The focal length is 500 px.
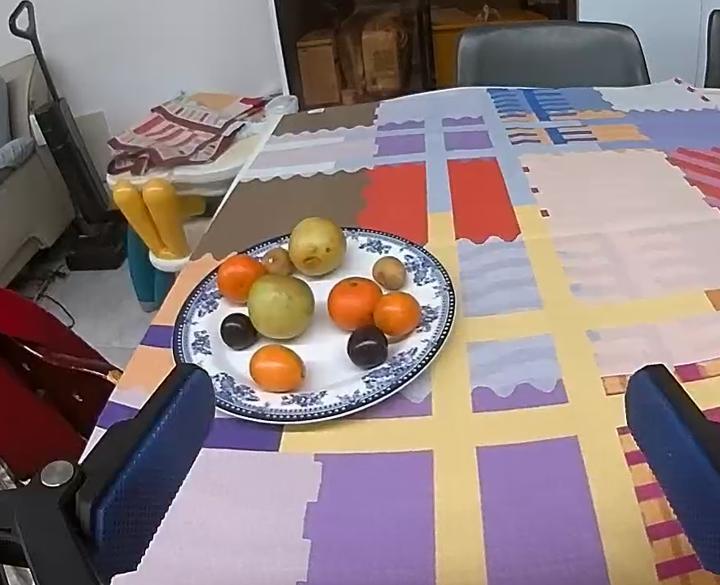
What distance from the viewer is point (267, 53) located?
1.594 meters

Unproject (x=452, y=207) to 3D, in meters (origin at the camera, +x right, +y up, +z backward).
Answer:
(0.092, 0.084, -0.488)

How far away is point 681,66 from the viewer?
3.588ft

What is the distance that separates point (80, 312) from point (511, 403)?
181.4 centimetres

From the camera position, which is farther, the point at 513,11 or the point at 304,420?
the point at 513,11

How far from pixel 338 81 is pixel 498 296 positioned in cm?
125.3

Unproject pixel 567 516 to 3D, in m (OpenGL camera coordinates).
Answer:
(0.105, -0.123, -0.232)

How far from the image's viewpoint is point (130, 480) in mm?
79

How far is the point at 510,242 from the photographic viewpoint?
1.407ft

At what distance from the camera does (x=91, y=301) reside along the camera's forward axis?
5.716 ft

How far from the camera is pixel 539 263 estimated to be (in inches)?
15.72

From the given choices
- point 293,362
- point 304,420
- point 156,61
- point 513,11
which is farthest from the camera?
point 156,61

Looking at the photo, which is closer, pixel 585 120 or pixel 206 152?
pixel 585 120

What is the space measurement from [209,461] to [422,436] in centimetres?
13.4

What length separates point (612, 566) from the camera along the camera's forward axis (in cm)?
20.3

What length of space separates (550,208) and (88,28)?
190.3 centimetres

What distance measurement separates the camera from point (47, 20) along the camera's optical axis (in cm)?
152.4

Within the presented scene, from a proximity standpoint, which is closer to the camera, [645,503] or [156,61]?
[645,503]

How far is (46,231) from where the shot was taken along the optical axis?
185.2cm

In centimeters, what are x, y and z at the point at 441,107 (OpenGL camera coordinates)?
(12.3, 28.4, -72.7)

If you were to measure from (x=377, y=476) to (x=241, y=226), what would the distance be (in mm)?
330

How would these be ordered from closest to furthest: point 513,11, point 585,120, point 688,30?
point 585,120 < point 688,30 < point 513,11

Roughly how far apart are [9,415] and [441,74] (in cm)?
131.0
